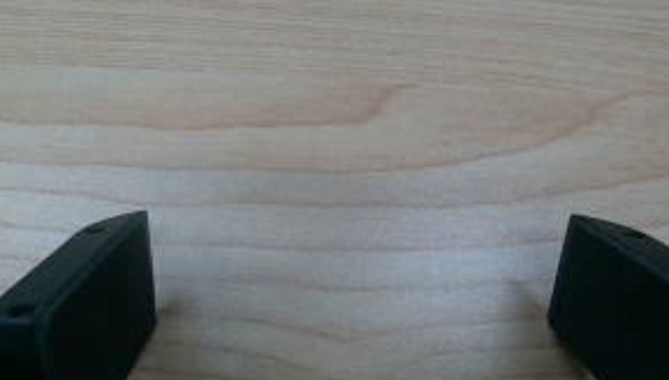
**Question:** Tell me the distance from the camera to the spot at (202,91). Use millimeters. Answer in JSON.
**Answer:** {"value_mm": 128}

**Question:** Estimate the distance from the camera to the spot at (15,223). Use millimeters. Answer in JSON.
**Answer:** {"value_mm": 106}

**Question:** How far off is the spot at (177,128) from whoever took this picture? Use millimeters. Answer in JSON.
**Answer:** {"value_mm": 122}

**Question:** Quick one: depth of the spot at (517,140)? Use millimeters. Answer in JSON.
**Answer:** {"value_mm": 124}

**Question:** Give me the direct distance from the spot at (517,140) to the spot at (325,186). Use millimeters. Answer in JSON.
**Answer:** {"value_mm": 48}

